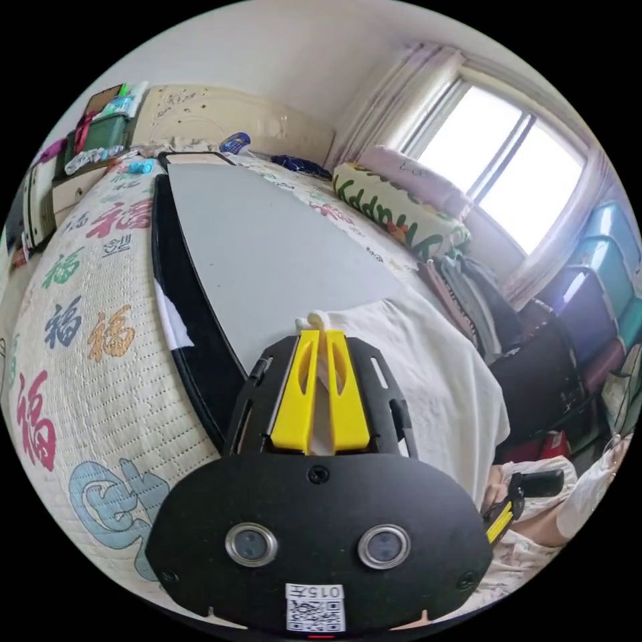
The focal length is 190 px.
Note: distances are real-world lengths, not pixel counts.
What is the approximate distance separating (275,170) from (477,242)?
2.118 metres

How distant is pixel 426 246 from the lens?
1.156 m

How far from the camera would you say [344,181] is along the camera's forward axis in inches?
56.29

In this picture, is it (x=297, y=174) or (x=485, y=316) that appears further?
(x=297, y=174)

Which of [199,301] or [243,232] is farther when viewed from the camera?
[243,232]

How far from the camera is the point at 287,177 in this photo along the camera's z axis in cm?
132.0

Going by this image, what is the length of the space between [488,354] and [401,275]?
1.859ft

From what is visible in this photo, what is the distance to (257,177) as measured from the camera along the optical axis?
3.111 feet

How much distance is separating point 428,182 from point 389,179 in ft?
1.218

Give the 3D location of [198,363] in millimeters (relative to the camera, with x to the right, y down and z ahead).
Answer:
(-167, 48, 217)

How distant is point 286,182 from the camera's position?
113.6cm

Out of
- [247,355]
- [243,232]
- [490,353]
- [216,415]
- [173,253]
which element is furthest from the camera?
[490,353]

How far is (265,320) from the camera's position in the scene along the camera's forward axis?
0.298 metres

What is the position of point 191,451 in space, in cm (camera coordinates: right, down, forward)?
(-15.1, 14.1, 15.5)

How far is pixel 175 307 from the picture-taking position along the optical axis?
0.791ft

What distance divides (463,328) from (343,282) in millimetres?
681

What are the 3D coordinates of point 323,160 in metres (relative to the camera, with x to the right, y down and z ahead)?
(-0.005, -2.690, 2.319)

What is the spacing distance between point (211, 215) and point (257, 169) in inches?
47.90

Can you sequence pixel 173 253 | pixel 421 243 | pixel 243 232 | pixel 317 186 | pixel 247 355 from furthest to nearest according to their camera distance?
1. pixel 317 186
2. pixel 421 243
3. pixel 243 232
4. pixel 173 253
5. pixel 247 355

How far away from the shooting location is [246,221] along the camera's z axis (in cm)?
49.0

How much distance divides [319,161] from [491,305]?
315.4cm

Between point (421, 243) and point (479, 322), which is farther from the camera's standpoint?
point (421, 243)

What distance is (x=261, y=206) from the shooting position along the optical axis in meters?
0.610
